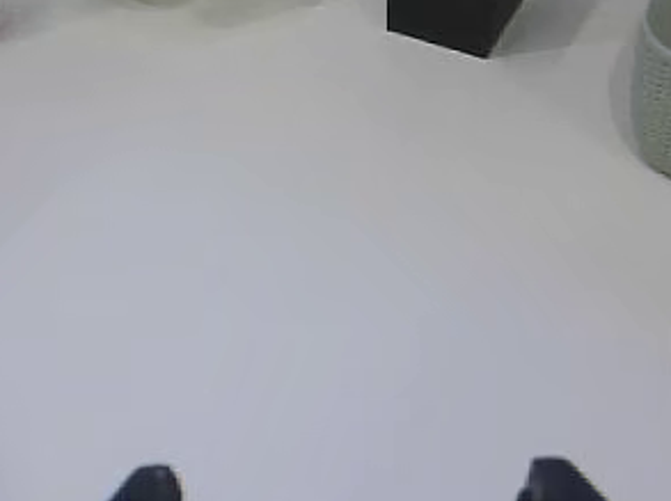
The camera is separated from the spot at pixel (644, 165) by 64.3 centimetres.
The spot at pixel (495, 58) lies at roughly 70.9 centimetres from the camera.
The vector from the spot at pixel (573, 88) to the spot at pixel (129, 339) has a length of 31.4 centimetres.
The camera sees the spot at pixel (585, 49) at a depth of 71.4 centimetres.
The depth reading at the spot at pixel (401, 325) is 57.1 centimetres.
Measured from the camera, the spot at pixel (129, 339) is 56.7 centimetres away.
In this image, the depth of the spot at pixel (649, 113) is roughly 61.3 centimetres.
